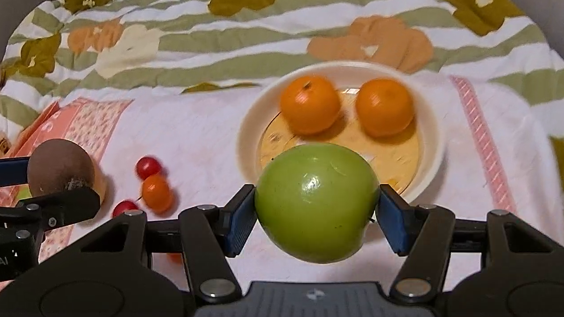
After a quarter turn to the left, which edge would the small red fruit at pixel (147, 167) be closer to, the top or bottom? bottom
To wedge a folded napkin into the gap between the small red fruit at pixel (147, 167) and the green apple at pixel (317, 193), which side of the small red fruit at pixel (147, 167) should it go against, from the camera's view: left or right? right
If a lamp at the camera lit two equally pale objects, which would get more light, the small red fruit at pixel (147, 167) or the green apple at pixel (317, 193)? the green apple
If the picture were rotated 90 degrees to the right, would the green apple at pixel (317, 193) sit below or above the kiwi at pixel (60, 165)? below
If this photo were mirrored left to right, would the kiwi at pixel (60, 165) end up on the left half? no
